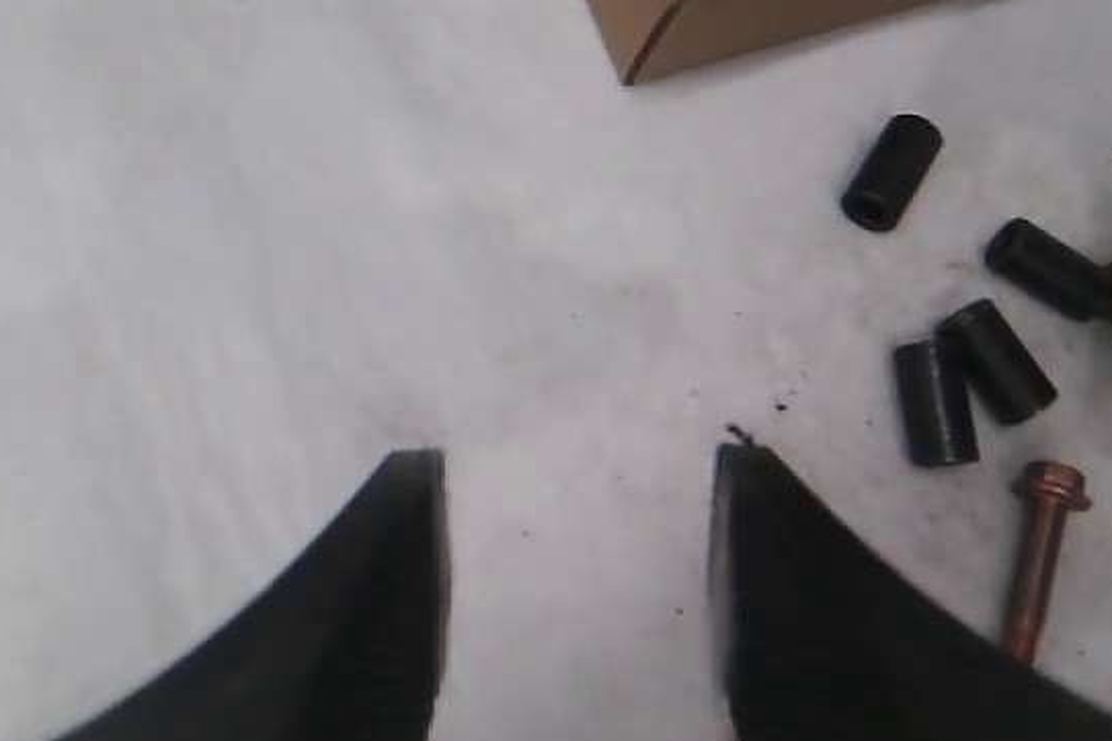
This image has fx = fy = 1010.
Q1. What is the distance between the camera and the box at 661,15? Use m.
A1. 0.270 m

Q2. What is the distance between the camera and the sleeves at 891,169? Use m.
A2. 0.300 m

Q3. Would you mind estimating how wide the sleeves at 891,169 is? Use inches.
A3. 0.7 in

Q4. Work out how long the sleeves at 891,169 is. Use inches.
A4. 1.5 in

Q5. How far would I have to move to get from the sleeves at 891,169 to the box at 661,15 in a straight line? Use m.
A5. 0.086 m

